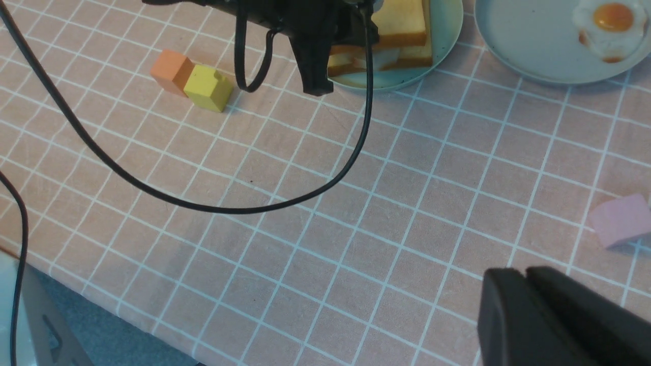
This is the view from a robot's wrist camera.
In the image, the orange cube seen at (170, 71) is, relative to the pink cube seen at (620, 217), on the left.
Horizontal move in the image needed to bring the pale plate seen at (441, 41) to the pink cube seen at (620, 217): right.
Since the orange yolk won't move, the orange cube seen at (170, 71) must go to the right in the image to meet it.
Toward the pink cube seen at (620, 217), the orange cube seen at (170, 71) must move in the image in this vertical direction: down.
The vertical direction in the picture that takes the pink cube seen at (620, 217) to the orange yolk is up.
the on-screen vertical direction for getting the pale plate seen at (441, 41) to the pink cube seen at (620, 217) is down
